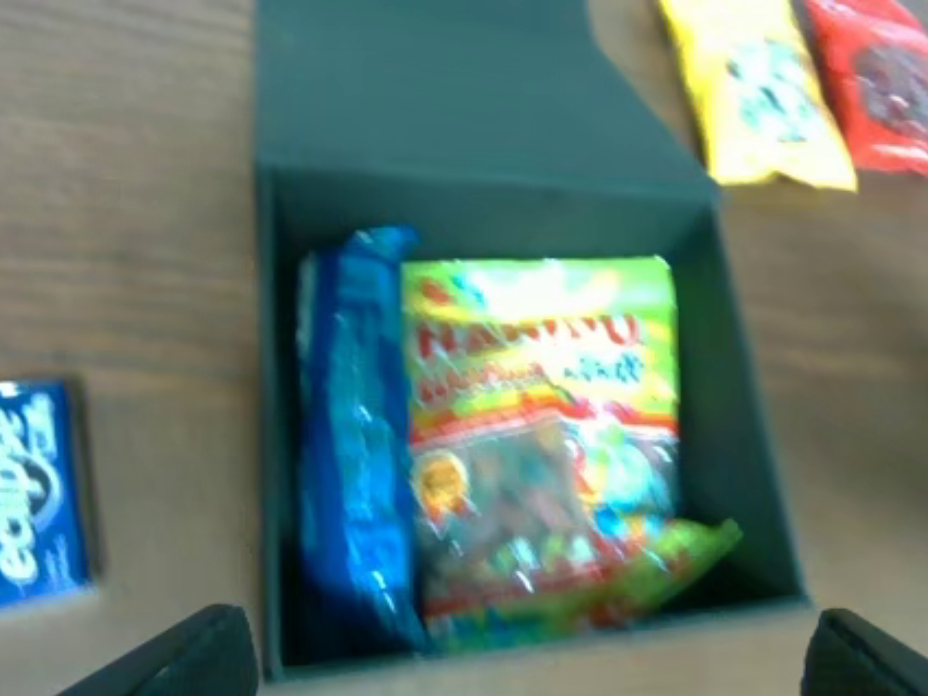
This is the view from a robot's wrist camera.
Question: Is a rightward move in the image the correct choice for getting from the blue Eclipse gum pack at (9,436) to the blue packet at (355,458)?
Answer: Yes

Question: Should a gripper that must stay clear of the blue Eclipse gum pack avoid moving right from the blue packet at (355,458), as seen by the camera?
Answer: No

